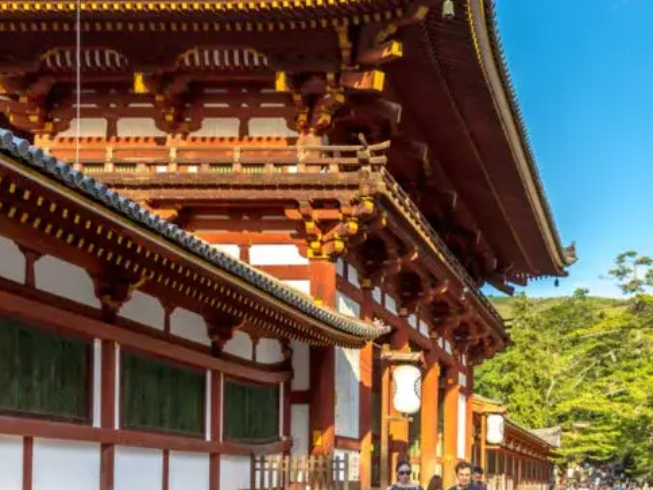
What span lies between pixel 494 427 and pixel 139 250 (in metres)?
23.6

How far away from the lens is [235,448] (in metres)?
20.4

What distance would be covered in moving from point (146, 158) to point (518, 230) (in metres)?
16.1

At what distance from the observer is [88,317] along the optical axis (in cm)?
1514

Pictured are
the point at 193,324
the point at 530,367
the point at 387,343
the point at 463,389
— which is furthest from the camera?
the point at 530,367

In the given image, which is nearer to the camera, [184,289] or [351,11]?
[184,289]

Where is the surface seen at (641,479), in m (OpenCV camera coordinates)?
(17.87, 13.34, 67.24)

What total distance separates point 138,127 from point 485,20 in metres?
6.63

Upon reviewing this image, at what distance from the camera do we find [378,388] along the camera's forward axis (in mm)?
28844

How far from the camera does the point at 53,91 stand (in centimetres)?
2218

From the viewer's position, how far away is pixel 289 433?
2309 cm

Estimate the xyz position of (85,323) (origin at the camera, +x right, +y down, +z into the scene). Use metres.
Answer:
(-2.93, 0.96, 15.02)

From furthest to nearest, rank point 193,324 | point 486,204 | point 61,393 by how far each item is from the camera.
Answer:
point 486,204 → point 193,324 → point 61,393

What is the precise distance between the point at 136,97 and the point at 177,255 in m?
8.55

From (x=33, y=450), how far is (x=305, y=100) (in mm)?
9147

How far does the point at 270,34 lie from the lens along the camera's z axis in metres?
20.3

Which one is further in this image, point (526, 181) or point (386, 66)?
point (526, 181)

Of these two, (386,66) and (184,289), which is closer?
(184,289)

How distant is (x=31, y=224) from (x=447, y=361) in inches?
917

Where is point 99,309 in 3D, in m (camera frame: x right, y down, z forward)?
(-2.88, 0.82, 15.58)

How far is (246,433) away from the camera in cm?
2109

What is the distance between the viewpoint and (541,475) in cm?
6725

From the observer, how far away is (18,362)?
13.8 meters
